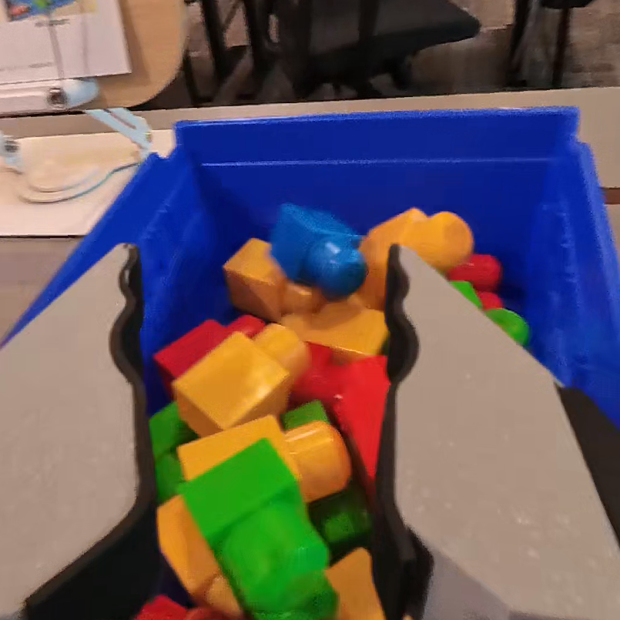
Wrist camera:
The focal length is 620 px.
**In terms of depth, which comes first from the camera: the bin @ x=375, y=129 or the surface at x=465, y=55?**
The bin @ x=375, y=129

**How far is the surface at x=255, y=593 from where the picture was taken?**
6.6 inches

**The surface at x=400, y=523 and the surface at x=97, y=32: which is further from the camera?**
The surface at x=97, y=32

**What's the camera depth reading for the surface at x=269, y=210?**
14.6 inches

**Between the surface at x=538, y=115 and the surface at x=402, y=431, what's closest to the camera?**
The surface at x=402, y=431

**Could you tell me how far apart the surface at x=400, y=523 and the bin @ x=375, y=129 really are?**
11.2 inches

